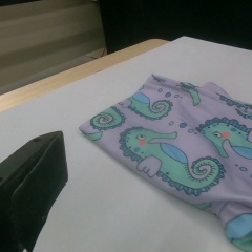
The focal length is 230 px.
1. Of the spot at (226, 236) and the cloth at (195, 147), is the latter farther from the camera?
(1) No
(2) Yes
(2) Yes
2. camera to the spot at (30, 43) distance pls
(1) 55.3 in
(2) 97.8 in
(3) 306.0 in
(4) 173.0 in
(1) 55.3 in
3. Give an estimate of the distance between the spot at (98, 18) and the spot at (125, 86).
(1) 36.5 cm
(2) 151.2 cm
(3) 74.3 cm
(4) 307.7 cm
(2) 151.2 cm
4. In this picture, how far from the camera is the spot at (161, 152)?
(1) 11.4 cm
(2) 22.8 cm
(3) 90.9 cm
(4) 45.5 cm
(2) 22.8 cm
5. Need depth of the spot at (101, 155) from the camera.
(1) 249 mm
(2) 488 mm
(1) 249 mm
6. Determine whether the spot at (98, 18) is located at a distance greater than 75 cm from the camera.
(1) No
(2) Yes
(2) Yes
